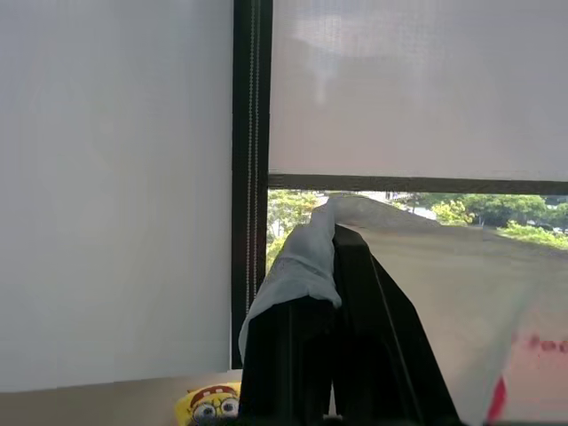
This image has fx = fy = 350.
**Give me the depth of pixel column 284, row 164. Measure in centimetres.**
64.9 cm

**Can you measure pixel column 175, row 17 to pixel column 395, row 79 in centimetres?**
38.4 cm

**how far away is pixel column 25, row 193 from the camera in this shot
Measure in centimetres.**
56.6 cm

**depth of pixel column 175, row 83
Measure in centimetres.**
56.2 cm

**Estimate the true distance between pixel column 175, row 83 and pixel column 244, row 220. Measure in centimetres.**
24.7 cm

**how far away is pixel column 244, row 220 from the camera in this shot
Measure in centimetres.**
60.6 cm

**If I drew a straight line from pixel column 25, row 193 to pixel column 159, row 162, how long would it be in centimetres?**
21.8 cm

